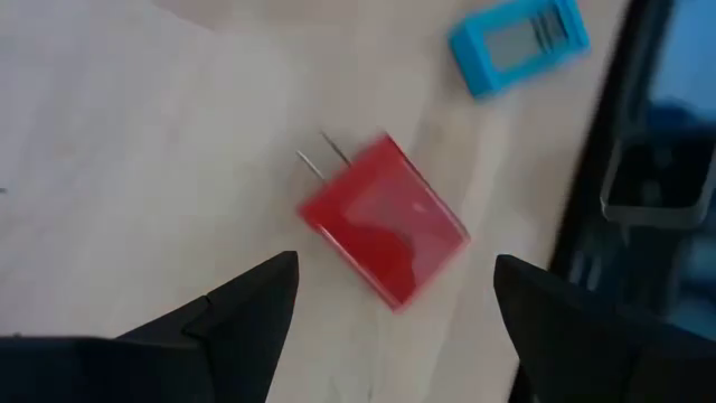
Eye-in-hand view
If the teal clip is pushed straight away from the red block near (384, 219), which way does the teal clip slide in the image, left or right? Right
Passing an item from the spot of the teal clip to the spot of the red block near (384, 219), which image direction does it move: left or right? Left
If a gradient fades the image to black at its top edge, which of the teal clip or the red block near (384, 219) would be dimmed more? The teal clip
